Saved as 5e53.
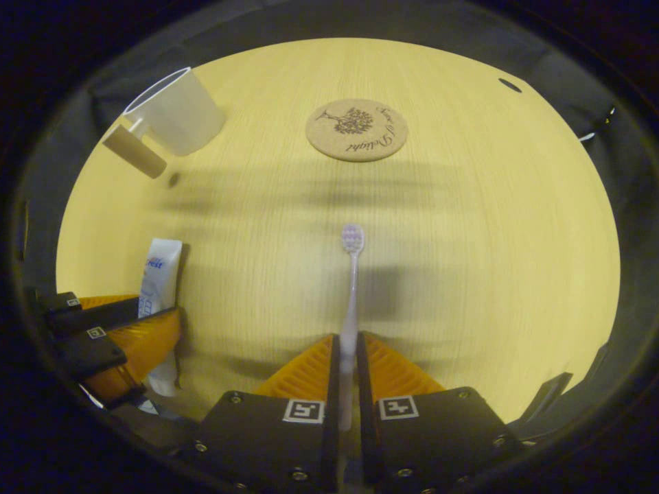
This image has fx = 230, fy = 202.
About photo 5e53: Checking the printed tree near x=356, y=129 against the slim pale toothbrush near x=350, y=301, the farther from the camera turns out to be the printed tree.
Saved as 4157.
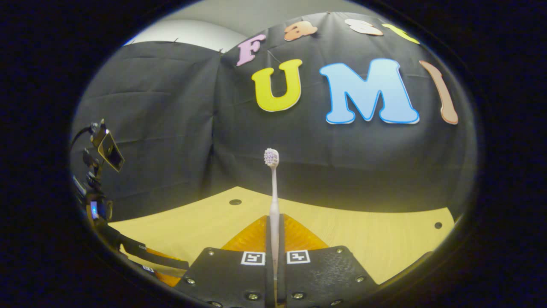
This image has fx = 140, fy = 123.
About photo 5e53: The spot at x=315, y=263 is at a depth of 13.8 centimeters.
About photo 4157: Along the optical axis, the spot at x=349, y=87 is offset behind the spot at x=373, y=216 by 5.6 centimeters.
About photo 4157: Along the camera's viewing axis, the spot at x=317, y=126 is 53.4 centimeters out.
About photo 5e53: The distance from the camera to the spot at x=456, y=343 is 12.0 centimeters.
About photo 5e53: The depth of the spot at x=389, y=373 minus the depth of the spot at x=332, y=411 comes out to 2.4 centimeters.
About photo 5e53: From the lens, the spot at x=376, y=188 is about 14.5 centimeters away.
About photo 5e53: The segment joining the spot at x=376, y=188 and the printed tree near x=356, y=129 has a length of 6.3 centimeters.
